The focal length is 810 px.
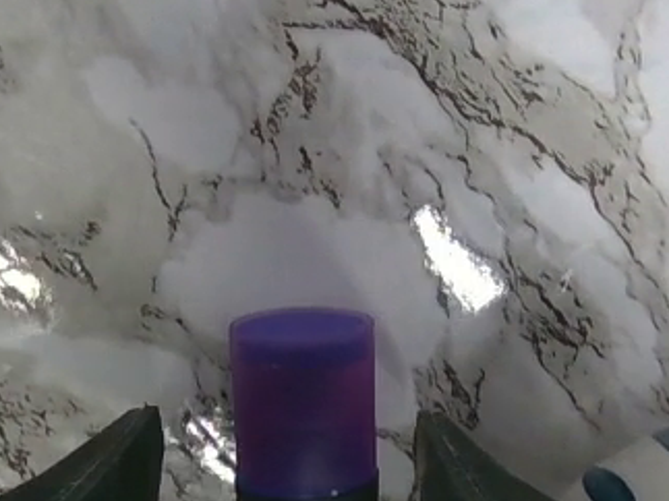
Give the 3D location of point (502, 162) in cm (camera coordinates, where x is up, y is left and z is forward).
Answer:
(1.6, -3.0, 15.0)

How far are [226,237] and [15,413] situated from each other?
0.176 feet

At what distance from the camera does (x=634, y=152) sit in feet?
0.500

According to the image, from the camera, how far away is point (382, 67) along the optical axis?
0.143 meters

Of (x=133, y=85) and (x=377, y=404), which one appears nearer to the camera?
(x=133, y=85)

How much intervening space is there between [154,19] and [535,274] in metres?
0.083

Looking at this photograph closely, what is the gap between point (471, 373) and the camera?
16.1cm

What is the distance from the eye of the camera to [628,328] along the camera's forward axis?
6.38 inches

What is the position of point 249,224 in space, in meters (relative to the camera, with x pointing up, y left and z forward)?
(0.004, 0.015, 0.147)

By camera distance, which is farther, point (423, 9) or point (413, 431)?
point (413, 431)

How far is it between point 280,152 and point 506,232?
45mm

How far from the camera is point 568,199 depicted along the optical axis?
6.04 inches

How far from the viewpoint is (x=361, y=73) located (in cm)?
14.3

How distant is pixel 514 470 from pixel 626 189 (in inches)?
2.43

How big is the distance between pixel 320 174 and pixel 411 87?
22 millimetres

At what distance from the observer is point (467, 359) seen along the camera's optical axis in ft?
0.524

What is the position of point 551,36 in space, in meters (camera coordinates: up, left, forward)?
(0.037, -0.038, 0.145)

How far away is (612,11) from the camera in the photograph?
0.145 metres

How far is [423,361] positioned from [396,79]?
5.4cm

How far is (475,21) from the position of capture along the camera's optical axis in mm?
143
